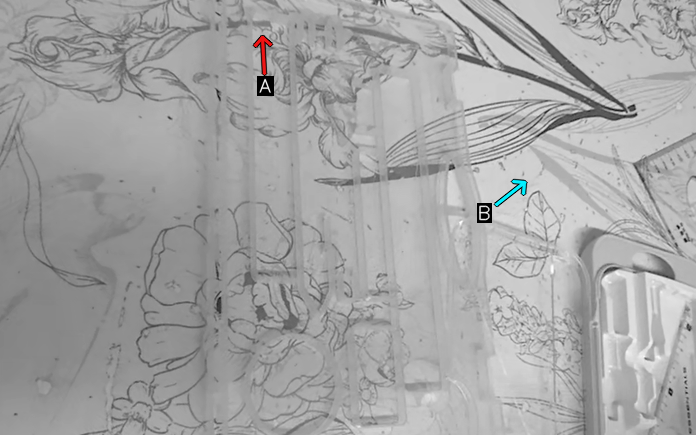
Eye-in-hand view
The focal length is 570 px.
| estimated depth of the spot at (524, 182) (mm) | 373 |
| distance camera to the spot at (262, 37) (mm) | 336 |
